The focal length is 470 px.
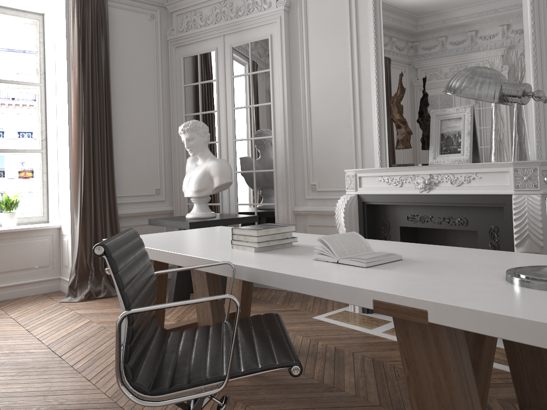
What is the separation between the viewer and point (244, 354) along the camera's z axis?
1.52m

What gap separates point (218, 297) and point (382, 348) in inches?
79.2

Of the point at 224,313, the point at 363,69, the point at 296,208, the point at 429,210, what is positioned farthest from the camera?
the point at 296,208

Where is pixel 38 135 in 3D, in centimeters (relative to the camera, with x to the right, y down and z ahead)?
(-265, -79, 530)

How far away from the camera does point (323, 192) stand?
445 centimetres

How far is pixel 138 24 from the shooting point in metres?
5.17

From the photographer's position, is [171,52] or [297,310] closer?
[297,310]

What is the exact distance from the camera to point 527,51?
3.09m

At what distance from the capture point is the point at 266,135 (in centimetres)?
469

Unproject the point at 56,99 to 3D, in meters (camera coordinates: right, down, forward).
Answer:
(-2.31, -1.12, 4.96)

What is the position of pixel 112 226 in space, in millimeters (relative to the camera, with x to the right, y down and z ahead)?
(-1666, 224, 4936)

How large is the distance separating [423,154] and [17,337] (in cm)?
335

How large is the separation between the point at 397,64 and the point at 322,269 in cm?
264

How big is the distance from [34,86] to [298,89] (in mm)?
2933

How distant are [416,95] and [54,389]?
125 inches

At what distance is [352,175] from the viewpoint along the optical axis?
3801mm

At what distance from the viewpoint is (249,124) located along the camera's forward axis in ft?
15.7

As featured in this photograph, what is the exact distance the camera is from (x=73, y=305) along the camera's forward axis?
4423 mm

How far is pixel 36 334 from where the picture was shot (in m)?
3.60

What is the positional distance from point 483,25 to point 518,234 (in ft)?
5.07

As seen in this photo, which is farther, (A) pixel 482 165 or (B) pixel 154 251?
(A) pixel 482 165

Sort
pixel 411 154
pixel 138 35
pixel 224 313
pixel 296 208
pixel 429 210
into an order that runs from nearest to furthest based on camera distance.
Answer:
pixel 224 313 → pixel 429 210 → pixel 411 154 → pixel 296 208 → pixel 138 35

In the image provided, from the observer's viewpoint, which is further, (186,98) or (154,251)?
(186,98)
